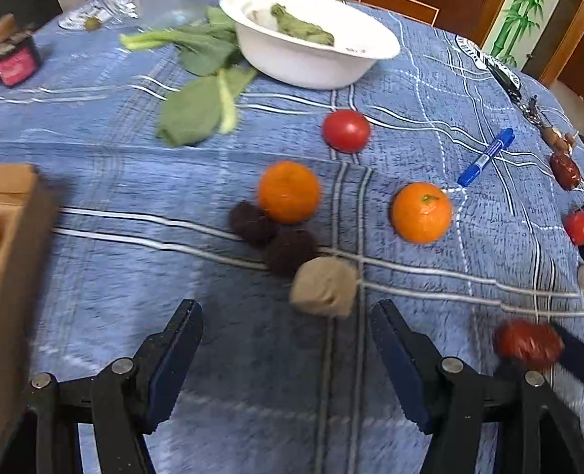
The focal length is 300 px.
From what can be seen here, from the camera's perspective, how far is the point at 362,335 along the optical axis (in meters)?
0.143

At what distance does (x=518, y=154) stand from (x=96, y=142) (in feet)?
1.199

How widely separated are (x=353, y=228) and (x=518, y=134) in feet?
0.817

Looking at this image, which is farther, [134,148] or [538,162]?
[538,162]

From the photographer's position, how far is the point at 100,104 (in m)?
0.197

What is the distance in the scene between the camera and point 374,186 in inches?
7.11

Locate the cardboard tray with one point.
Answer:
(18, 207)

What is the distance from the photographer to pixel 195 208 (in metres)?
0.164

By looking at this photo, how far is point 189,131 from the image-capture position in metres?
0.184

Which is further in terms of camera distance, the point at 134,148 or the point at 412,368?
the point at 134,148

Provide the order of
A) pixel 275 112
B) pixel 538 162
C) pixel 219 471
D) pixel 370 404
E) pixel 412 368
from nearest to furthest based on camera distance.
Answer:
1. pixel 412 368
2. pixel 219 471
3. pixel 370 404
4. pixel 275 112
5. pixel 538 162

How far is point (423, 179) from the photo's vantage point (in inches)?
7.57

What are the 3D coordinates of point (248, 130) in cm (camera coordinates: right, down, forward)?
(-2.9, -7.2, 19.5)

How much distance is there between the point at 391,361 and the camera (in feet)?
0.290

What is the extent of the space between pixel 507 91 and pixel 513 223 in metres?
0.234

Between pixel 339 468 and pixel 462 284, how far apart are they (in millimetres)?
124

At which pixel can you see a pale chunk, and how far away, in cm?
[323, 286], 12.6 cm

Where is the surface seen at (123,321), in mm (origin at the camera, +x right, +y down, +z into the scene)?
(-83, 43, 130)

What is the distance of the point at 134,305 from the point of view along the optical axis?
0.134 m
